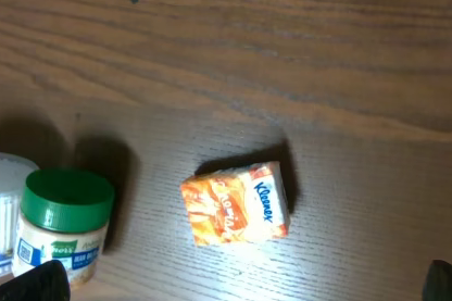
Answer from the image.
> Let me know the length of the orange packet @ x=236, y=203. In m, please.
0.074 metres
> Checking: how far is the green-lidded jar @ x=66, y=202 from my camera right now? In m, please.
0.253 metres
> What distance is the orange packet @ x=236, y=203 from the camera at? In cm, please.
25.0 centimetres
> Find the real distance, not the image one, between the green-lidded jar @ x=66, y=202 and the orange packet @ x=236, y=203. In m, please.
0.122 metres
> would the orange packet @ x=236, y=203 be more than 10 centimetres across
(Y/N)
N
